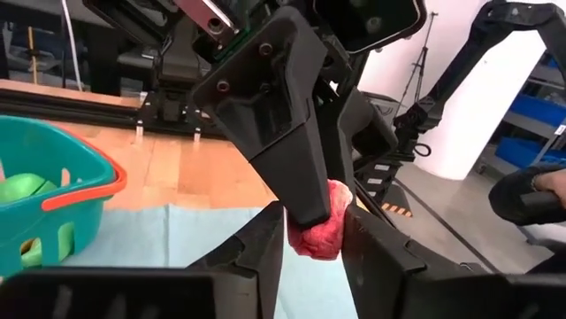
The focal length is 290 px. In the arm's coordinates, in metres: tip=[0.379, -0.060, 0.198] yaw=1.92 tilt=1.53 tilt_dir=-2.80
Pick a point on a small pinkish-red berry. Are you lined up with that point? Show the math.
Small pinkish-red berry: pixel (317, 241)
Spot straight below the gripper: (312, 212)
Offset right in the picture ~ 0.004 m
Offset up in the picture ~ -0.007 m
Picture right, in the arm's axes = (cos(yaw), sin(yaw)) = (cos(1.92), sin(1.92)) = (-0.342, 0.940)
Picture up, in the arm's axes = (-sin(yaw), cos(yaw)) = (-0.940, -0.342)
Move = offset right * picture right + offset up * picture up = 0.004 * (-0.342, 0.940) + (-0.007) * (-0.940, -0.342) = (0.005, 0.006) m
New position = tip + move = (0.379, -0.060) + (0.005, 0.006) = (0.384, -0.054) m
Length of the move = sqrt(0.005**2 + 0.006**2) = 0.008 m
Lined up (within 0.02 m)? 0.008 < 0.02, so yes
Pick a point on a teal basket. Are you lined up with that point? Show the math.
Teal basket: pixel (54, 191)
Spot straight below the gripper: (312, 212)
Offset right in the picture ~ -0.171 m
Offset up in the picture ~ 0.096 m
Picture right, in the arm's axes = (cos(yaw), sin(yaw)) = (cos(1.92), sin(1.92)) = (-0.342, 0.940)
Picture up, in the arm's axes = (-sin(yaw), cos(yaw)) = (-0.940, -0.342)
Move = offset right * picture right + offset up * picture up = -0.171 * (-0.342, 0.940) + 0.096 * (-0.940, -0.342) = (-0.032, -0.194) m
New position = tip + move = (0.379, -0.060) + (-0.032, -0.194) = (0.347, -0.254) m
Length of the move = sqrt((-0.032)**2 + (-0.194)**2) = 0.197 m
Lined up (within 0.02 m)? 0.197 >= 0.02, so no
